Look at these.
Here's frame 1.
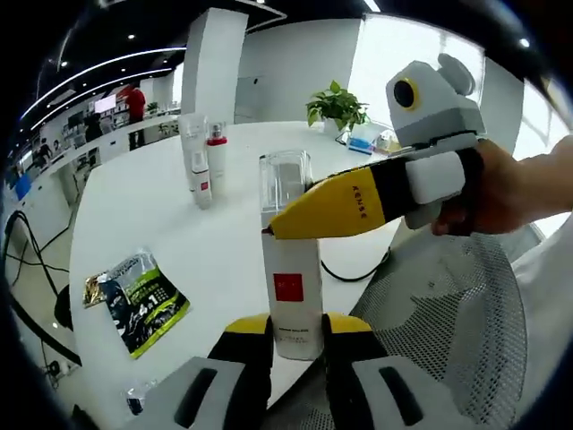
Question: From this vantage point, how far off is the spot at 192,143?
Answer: 0.29 metres

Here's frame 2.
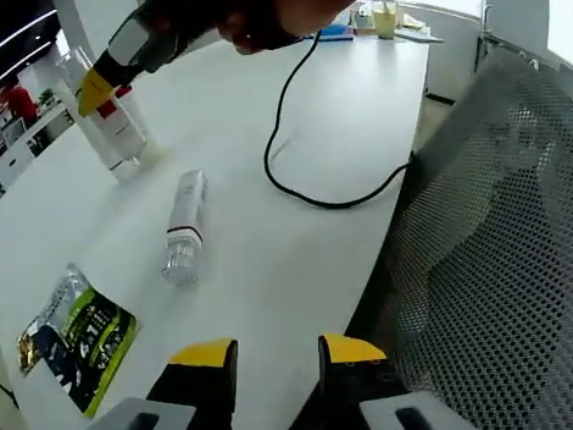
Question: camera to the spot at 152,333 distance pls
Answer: 0.17 metres

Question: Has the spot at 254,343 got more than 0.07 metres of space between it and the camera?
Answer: yep

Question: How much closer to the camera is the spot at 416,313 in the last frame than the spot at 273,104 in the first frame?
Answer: 2.49 metres

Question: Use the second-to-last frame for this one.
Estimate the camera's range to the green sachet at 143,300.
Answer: 0.17 metres

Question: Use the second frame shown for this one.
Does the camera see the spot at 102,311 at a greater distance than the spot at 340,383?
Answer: yep

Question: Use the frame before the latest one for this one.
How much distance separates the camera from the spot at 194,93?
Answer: 1.84 metres

